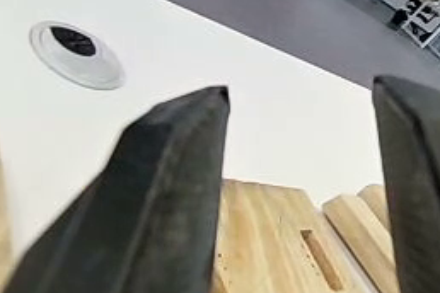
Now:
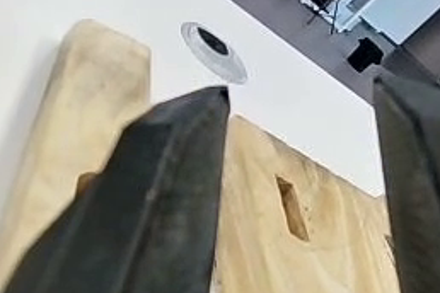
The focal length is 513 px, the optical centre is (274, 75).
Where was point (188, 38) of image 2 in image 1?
[41, 49]
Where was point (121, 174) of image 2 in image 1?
on the gripper
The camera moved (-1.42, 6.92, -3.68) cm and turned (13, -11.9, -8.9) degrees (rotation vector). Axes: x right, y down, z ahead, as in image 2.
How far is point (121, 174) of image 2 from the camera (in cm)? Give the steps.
In image 1: it moves with the camera, so can't triangulate
Depth by eye ≈ 6.6 cm
